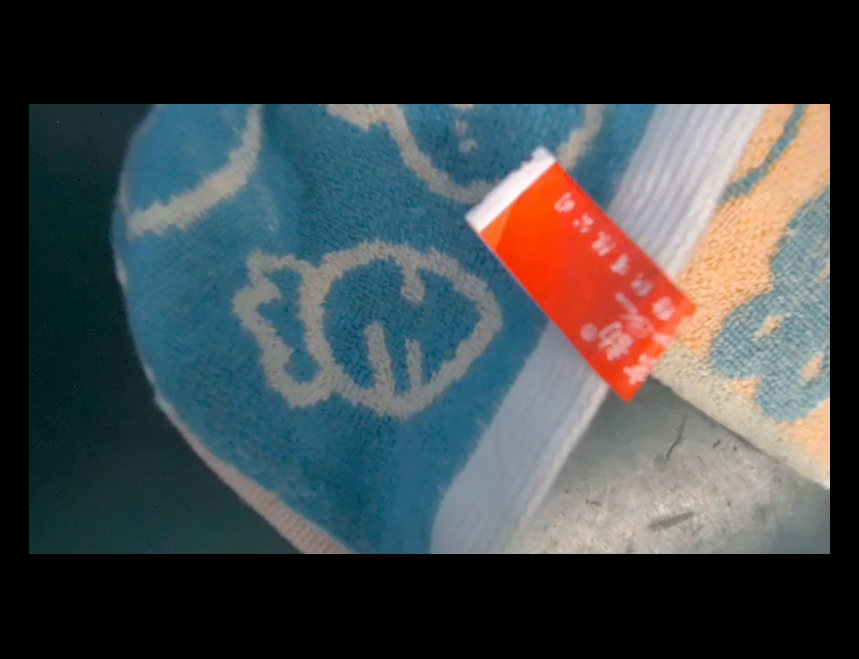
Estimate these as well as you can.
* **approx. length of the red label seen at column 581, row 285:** 0.04 metres
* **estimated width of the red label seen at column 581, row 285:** 0.02 metres
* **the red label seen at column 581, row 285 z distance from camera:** 0.09 metres
